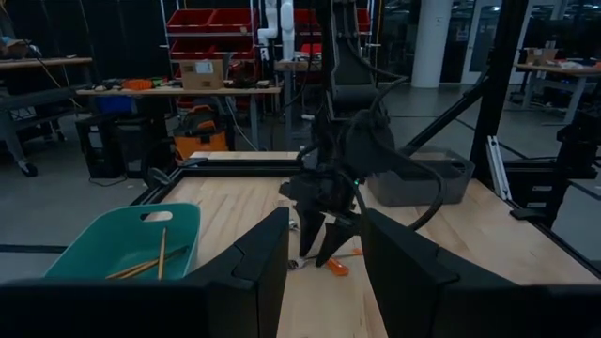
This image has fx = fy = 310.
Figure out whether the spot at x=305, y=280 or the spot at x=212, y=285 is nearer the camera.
the spot at x=212, y=285
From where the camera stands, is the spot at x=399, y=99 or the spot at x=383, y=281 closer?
the spot at x=383, y=281
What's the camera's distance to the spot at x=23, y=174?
about 2851 millimeters
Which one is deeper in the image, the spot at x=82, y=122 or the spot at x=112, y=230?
the spot at x=82, y=122
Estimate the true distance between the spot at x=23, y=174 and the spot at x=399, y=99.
about 4874 millimeters
